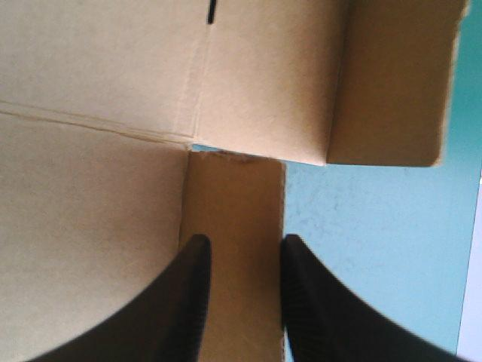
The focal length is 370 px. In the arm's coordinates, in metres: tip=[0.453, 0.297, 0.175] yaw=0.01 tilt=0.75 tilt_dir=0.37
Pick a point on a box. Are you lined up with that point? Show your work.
Box: pixel (89, 76)
Spot straight below the gripper: (135, 212)
Error right in the picture ≈ -0.018 m
Error up in the picture ≈ 0.063 m
Picture right, in the arm's axes = (cos(yaw), sin(yaw)) = (cos(0.01), sin(0.01)) = (1.000, 0.010)
Picture up, in the arm's axes = (-sin(yaw), cos(yaw)) = (-0.010, 1.000)
Move = error right * picture right + error up * picture up = -0.018 * (1.000, 0.010) + 0.063 * (-0.010, 1.000) = (-0.019, 0.063) m
Goal = tip + move = (0.453, 0.297) + (-0.019, 0.063) = (0.434, 0.360) m
Distance to move = sqrt((-0.019)^2 + 0.063^2) = 0.066 m
Lined up (within 0.02 m)? 0.066 >= 0.02, so no
